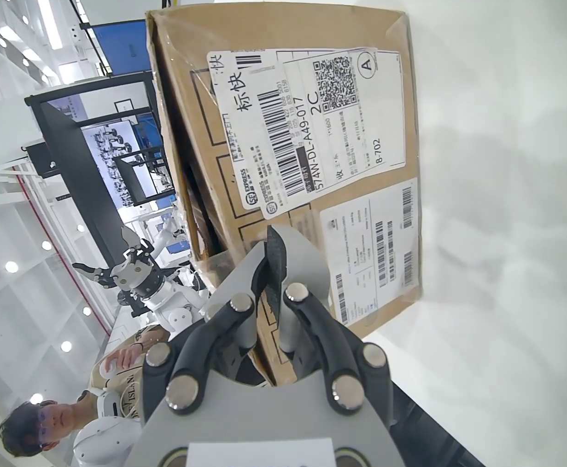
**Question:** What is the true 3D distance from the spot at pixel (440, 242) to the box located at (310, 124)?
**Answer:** 14.4 centimetres

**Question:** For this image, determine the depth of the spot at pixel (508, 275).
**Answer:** 14.7 centimetres

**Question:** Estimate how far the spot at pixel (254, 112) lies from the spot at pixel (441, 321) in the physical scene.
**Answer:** 24.1 centimetres

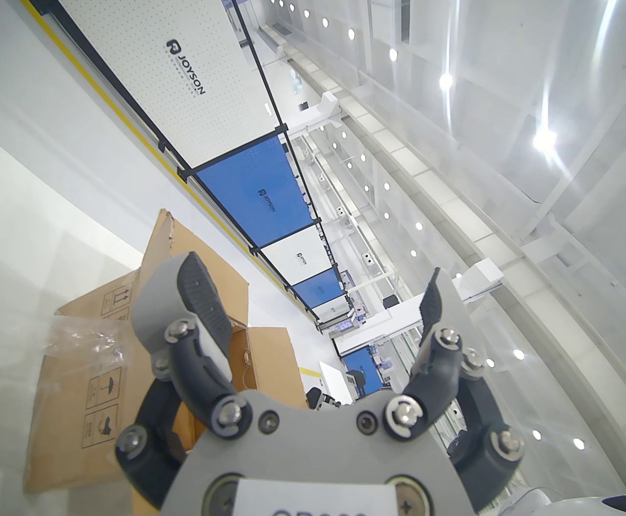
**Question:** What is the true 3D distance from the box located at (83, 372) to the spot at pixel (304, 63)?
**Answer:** 1327.1 centimetres

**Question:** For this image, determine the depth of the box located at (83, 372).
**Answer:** 25.3 centimetres

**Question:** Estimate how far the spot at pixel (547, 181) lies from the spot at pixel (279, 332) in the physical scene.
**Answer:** 742.3 centimetres

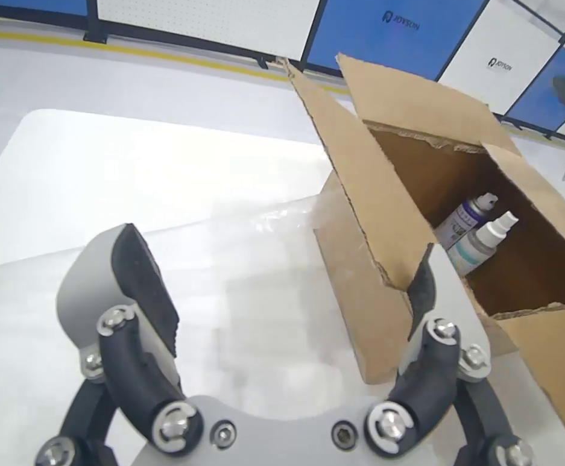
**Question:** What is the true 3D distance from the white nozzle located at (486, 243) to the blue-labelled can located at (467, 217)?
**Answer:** 7.6 centimetres

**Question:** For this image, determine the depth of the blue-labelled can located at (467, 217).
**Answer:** 40.1 centimetres

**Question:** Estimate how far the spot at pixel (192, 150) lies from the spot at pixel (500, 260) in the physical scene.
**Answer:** 49.5 centimetres

